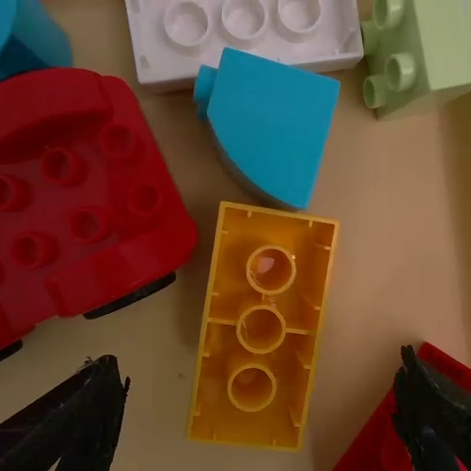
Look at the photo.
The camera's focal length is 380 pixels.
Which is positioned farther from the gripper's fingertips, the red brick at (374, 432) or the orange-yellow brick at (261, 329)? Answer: red brick
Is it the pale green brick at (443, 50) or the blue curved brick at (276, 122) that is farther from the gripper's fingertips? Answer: pale green brick
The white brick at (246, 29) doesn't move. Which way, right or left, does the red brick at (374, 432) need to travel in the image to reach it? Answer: left
